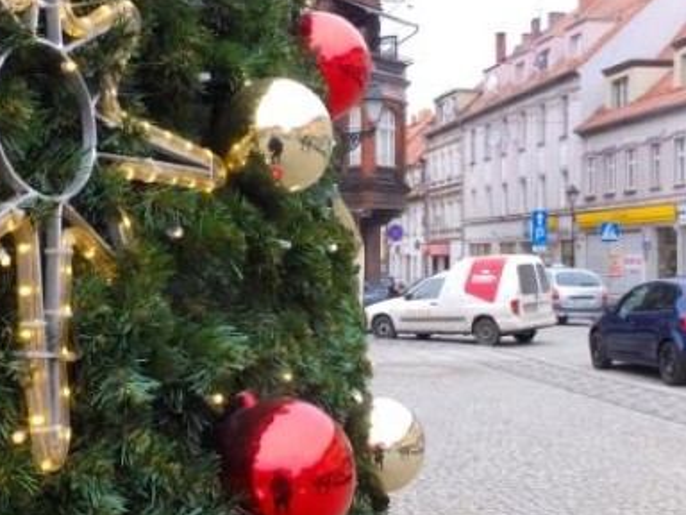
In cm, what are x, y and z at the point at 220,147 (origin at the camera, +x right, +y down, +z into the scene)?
(-18, -16, 179)

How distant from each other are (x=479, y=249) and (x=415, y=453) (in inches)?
2433

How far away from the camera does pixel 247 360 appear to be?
1.65 metres

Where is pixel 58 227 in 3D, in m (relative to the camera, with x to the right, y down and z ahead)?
(-0.33, -0.03, 1.41)

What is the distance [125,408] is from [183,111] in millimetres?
488

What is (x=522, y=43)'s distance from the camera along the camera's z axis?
202 feet

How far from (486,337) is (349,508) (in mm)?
23814

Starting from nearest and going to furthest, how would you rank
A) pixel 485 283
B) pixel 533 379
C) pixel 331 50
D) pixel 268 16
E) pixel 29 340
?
pixel 29 340 < pixel 268 16 < pixel 331 50 < pixel 533 379 < pixel 485 283

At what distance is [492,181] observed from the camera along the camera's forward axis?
60.4 metres

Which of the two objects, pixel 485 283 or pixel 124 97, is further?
pixel 485 283

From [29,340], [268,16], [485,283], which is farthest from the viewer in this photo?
[485,283]

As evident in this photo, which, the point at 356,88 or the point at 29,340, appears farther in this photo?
the point at 356,88

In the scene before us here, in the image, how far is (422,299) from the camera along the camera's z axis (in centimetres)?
2728

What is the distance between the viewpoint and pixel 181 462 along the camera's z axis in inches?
61.1

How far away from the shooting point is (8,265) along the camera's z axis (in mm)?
1375

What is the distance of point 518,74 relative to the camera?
59685 mm

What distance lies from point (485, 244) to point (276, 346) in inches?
2419

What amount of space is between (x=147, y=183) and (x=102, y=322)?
0.25m

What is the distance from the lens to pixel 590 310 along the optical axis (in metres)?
32.5

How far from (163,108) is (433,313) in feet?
82.2

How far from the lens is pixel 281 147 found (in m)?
1.78

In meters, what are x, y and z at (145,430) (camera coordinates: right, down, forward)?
(-0.24, 0.21, 1.47)

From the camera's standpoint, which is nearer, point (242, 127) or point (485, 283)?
point (242, 127)
